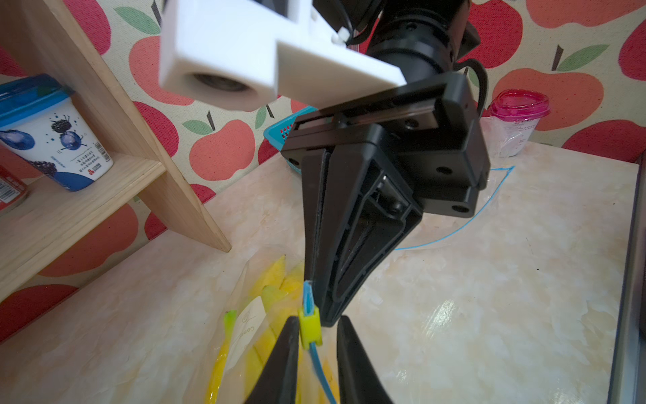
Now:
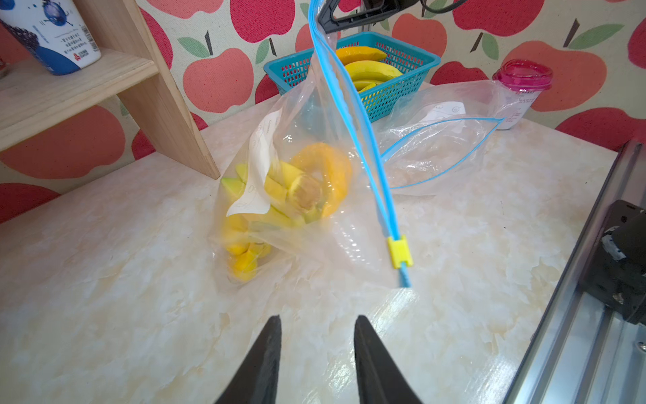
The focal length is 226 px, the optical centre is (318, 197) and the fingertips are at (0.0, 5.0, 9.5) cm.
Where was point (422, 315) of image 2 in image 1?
[468, 394]
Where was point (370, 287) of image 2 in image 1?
[402, 362]
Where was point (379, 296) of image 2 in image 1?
[414, 373]
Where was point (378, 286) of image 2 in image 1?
[411, 361]
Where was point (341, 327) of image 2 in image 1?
out of view
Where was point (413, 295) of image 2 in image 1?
[453, 369]
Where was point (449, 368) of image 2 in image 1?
out of view
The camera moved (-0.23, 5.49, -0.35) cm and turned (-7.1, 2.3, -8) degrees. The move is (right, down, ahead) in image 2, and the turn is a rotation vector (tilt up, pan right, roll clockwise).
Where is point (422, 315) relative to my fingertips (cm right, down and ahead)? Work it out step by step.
Same point in image 1: (468, 394)
Lens distortion: small
Corrected for the turn = (468, 394) rotated by (7.1, -2.3, 8) degrees = (419, 361)
Disparity in y = 361 − 315 = 46 px
Pixels from centre = 361 − 197 = 164 px
Depth = (focal length × move down − pixels from centre × move ahead) ÷ disparity = (226 × 5.49 − 164 × (-0.35)) ÷ 46 = (1240.74 − (-57.4)) ÷ 46 = 1298.14 ÷ 46 = 28.2 cm
Right of the camera ≈ 13.0 cm
Down from the camera ≈ 13.9 cm
From the fingertips = (right, down, depth) − fingertips = (13.0, 13.9, 28.2) − (0.0, 5.0, 9.5) = (13.0, 8.9, 18.7) cm
Would the fingertips close on that exact spot? no
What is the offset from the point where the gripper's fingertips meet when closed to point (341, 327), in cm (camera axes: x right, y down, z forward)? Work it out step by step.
Same point in image 1: out of view, so can't triangulate
Estimated depth ≈ 29.0 cm
Right of the camera ≈ 2.9 cm
Down from the camera ≈ 15.5 cm
From the fingertips = (right, down, depth) − fingertips = (2.9, 15.5, 29.0) − (0.0, 5.0, 9.5) = (2.9, 10.5, 19.5) cm
Would the fingertips close on that exact spot? no
